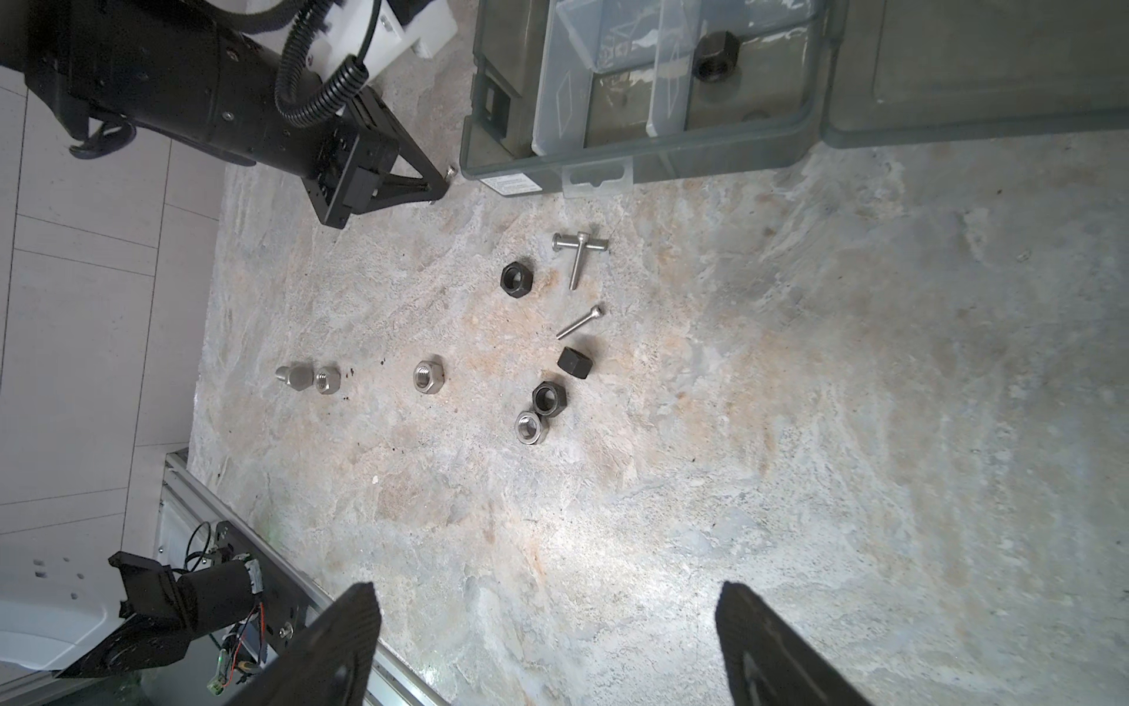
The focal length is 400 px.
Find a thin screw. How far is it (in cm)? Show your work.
Location: (597, 312)
Edge pixels: (557, 334), (601, 309)
Span in pixels = √((601 − 557)² + (334 − 309)²) = 51 px
True span ≈ 3.5 cm
Depth = focal length × true span ÷ span in pixels = 400 × 3.5 ÷ 51 = 27.5 cm
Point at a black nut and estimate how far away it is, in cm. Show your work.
Location: (715, 55)
Edge pixels: (694, 52), (737, 60)
Span in pixels = √((737 − 694)² + (60 − 52)²) = 44 px
True span ≈ 2.2 cm
Depth = focal length × true span ÷ span in pixels = 400 × 2.2 ÷ 44 = 20.0 cm
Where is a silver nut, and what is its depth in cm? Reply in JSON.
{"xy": [429, 378], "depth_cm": 33.6}
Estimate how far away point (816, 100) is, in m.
0.168
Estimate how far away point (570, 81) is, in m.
0.242
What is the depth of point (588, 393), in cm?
26.4
